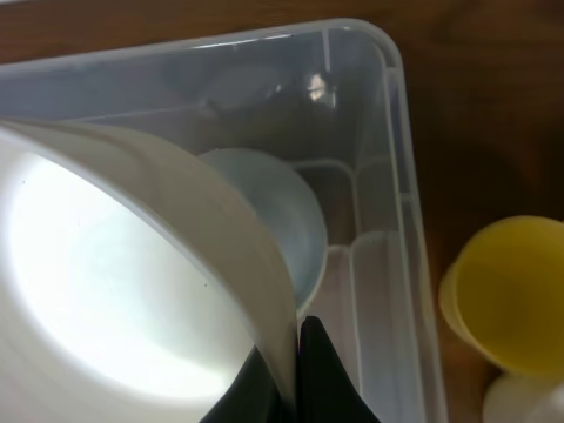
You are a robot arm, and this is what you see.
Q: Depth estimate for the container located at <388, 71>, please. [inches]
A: ~6.2 inches
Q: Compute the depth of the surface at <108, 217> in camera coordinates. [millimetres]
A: ~116 millimetres
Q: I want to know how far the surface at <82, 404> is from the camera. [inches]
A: ~5.1 inches
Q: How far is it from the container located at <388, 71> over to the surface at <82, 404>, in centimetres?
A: ~16.9 centimetres
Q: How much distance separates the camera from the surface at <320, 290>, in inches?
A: ~10.7 inches
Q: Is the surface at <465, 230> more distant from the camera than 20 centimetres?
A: yep
